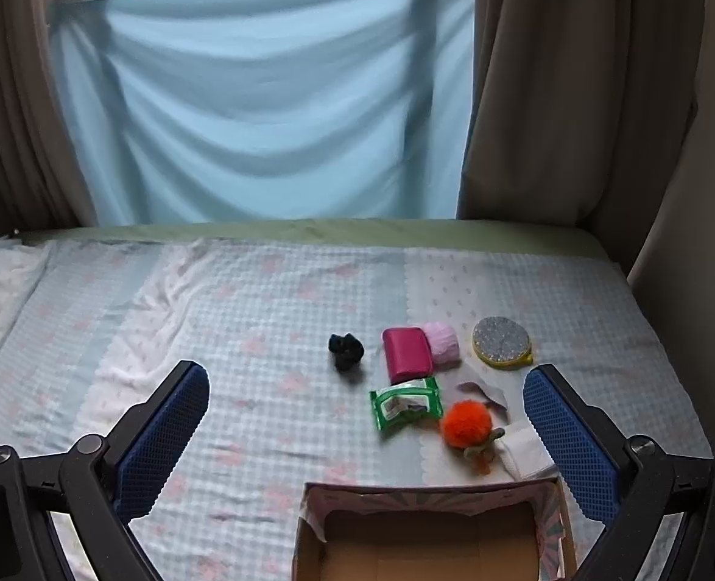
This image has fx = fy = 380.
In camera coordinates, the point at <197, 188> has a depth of 109.5 centimeters.
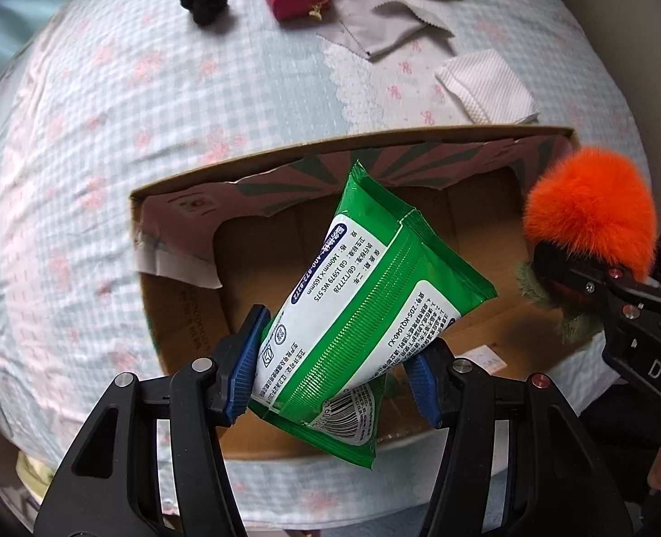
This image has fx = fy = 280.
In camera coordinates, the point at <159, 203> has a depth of 14.4 centimeters.
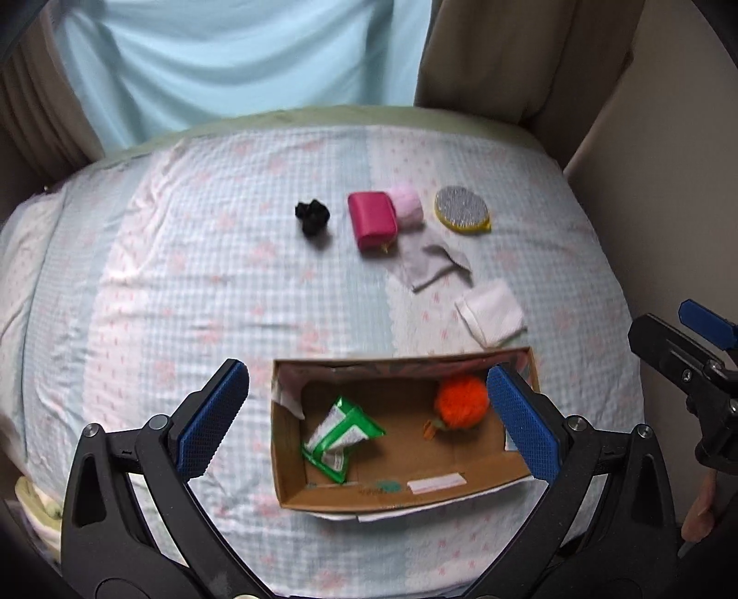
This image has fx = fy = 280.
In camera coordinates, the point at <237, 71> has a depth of 65.5 centimeters.
